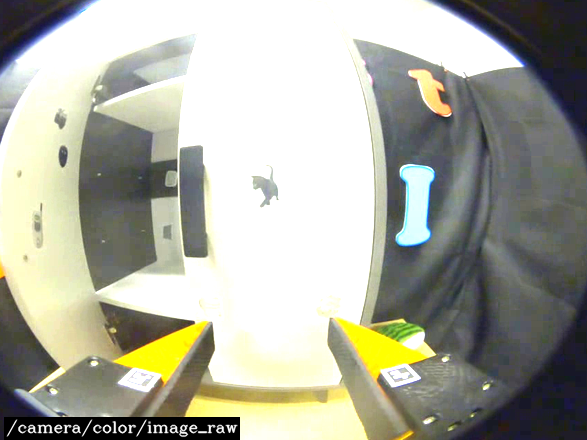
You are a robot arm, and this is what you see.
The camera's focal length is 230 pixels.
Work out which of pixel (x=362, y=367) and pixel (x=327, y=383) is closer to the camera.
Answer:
pixel (x=362, y=367)
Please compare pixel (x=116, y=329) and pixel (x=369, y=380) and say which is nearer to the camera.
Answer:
pixel (x=369, y=380)
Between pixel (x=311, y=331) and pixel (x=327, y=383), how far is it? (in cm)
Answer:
17.0 cm
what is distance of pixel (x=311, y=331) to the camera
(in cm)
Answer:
28.2 cm
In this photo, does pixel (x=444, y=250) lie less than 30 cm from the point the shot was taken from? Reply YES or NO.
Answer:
NO
